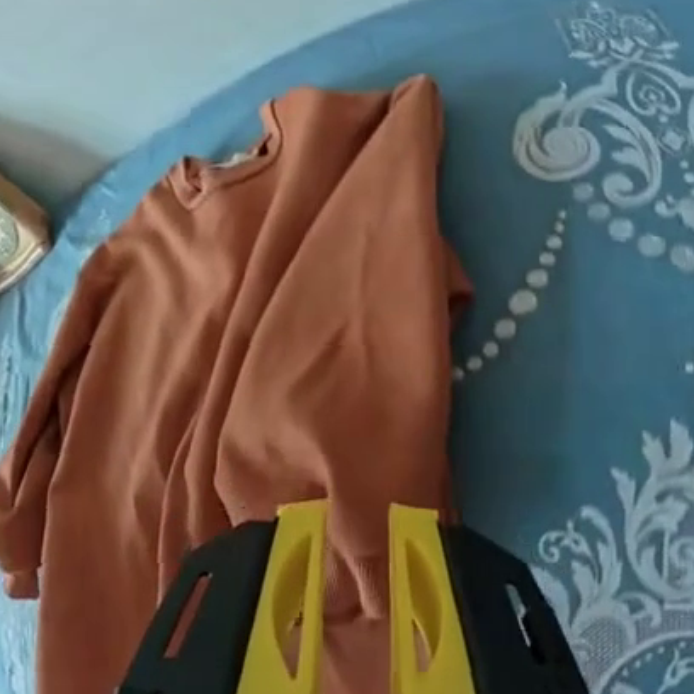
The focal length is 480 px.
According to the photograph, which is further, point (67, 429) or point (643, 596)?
point (67, 429)

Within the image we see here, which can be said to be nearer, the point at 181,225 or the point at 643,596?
the point at 643,596

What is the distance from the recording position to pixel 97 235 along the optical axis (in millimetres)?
691

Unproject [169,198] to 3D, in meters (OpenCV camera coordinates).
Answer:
(-0.199, -0.181, 0.542)

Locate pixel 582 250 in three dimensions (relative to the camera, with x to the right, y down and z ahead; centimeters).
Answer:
(14.1, -6.7, 28.1)

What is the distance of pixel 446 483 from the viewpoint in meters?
0.253

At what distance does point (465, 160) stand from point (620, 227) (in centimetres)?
13.0

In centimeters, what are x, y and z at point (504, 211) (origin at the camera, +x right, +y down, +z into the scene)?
(10.3, -9.6, 32.2)

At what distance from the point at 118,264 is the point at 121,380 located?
0.162 m

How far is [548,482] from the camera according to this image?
0.768ft

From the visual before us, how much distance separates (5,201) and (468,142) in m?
0.768

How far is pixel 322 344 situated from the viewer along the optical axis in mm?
324

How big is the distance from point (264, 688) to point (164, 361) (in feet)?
1.384

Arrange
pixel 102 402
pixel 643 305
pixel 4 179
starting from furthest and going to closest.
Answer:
pixel 4 179, pixel 102 402, pixel 643 305

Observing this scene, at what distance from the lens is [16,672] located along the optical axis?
474mm

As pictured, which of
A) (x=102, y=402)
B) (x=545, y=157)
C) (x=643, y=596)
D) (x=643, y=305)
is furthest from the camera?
(x=102, y=402)

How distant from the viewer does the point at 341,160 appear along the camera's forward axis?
0.405 metres

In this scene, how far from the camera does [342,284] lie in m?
0.338

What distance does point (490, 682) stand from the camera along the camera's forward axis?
60 mm

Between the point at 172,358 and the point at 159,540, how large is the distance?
16.7 centimetres

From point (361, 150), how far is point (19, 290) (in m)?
0.793

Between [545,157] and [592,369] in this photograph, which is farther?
[545,157]

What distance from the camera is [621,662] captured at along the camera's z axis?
0.567ft
